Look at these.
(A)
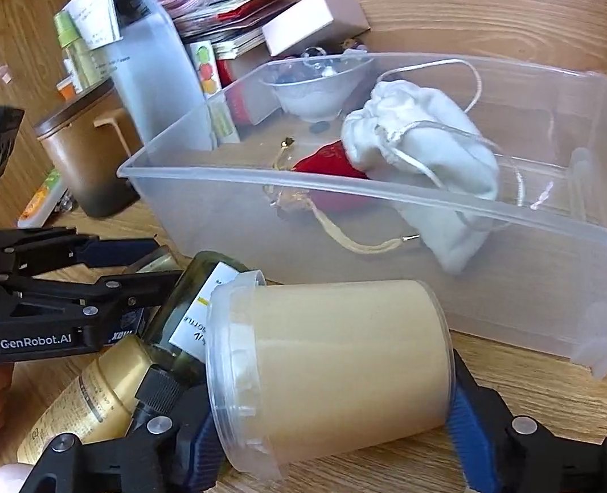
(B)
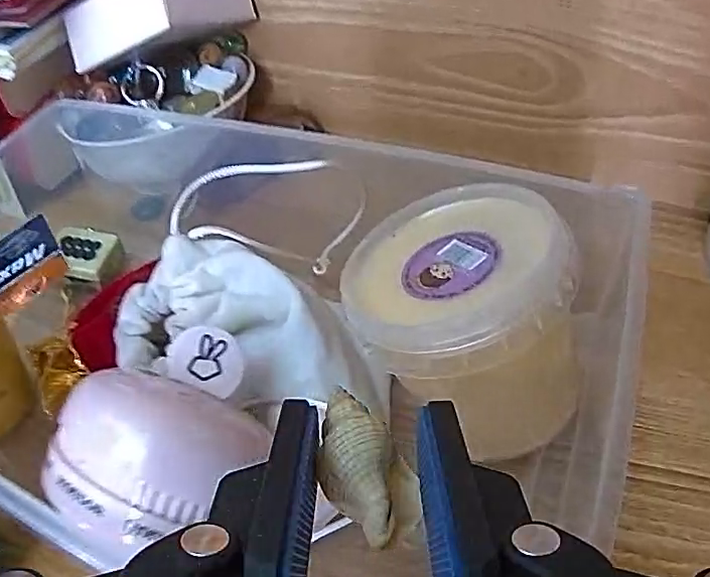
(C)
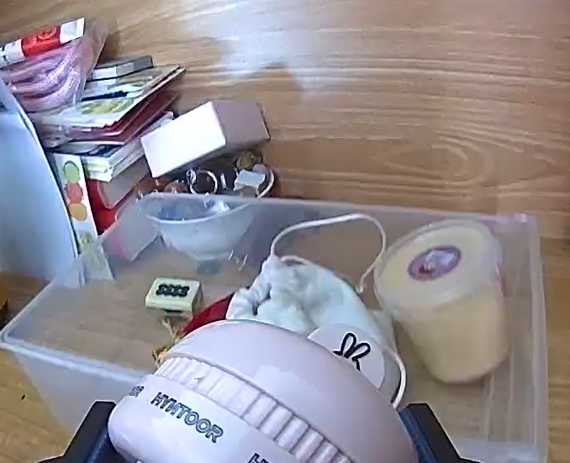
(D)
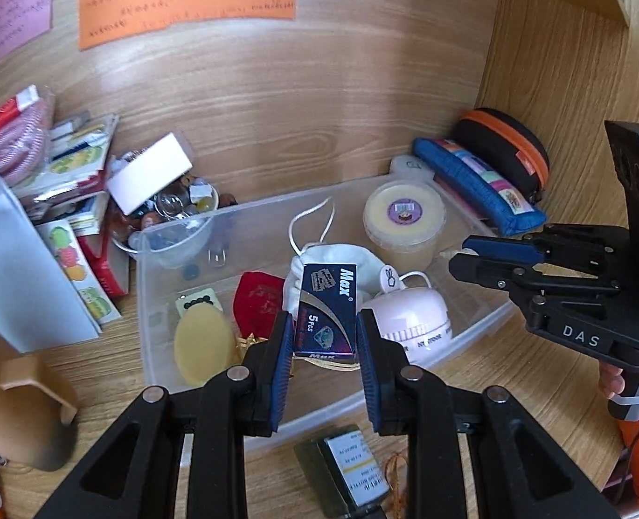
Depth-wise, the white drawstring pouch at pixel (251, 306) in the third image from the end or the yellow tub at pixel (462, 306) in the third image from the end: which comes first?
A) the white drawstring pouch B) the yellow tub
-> B
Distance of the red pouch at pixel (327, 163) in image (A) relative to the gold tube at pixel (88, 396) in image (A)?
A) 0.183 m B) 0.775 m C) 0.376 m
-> A
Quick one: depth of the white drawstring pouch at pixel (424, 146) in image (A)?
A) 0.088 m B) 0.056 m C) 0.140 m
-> C
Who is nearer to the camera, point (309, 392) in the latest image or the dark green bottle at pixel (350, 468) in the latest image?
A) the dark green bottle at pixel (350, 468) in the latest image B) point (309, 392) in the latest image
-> A
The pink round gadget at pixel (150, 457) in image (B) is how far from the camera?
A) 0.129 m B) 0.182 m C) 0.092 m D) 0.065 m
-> A
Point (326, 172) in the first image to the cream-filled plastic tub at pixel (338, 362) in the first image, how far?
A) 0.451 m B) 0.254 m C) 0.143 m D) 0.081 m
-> C
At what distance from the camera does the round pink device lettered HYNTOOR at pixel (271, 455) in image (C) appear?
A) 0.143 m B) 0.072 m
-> B
